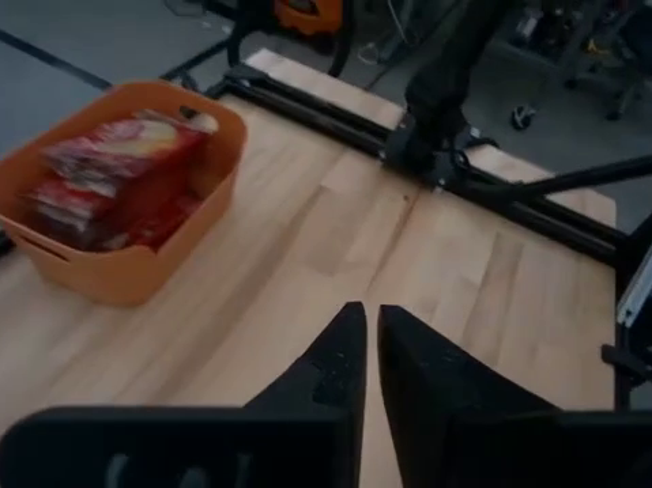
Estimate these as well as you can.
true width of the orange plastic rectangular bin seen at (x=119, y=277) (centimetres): 28.5
